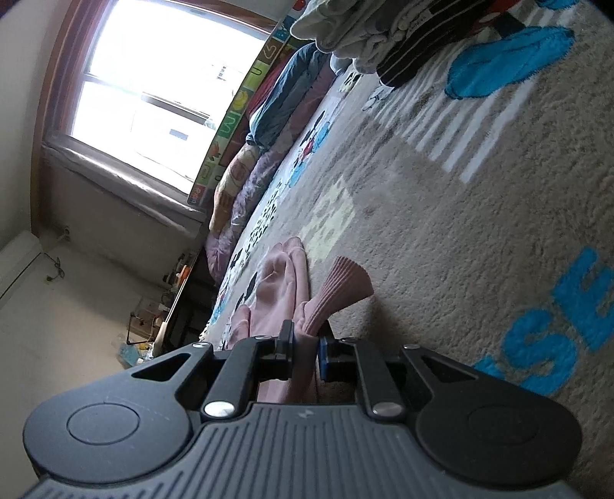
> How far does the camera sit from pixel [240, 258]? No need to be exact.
Depth: 1.03 meters.
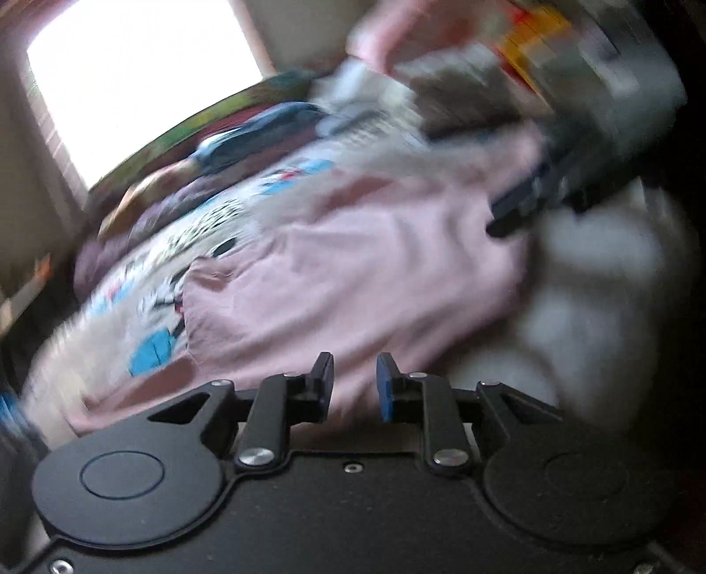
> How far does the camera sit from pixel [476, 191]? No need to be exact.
Depth: 0.36 meters.
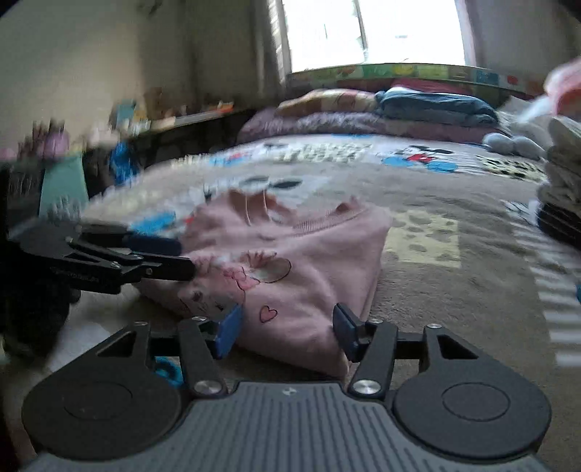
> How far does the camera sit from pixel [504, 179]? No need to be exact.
Depth: 0.42 meters.
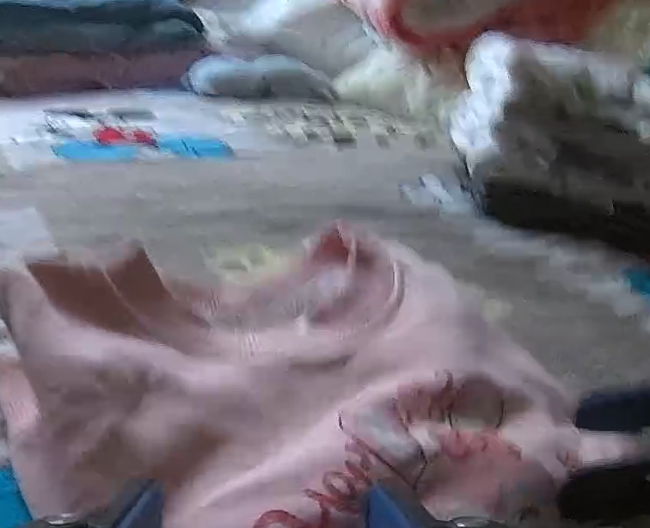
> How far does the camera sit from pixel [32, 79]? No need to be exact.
Depth: 1.03 meters.
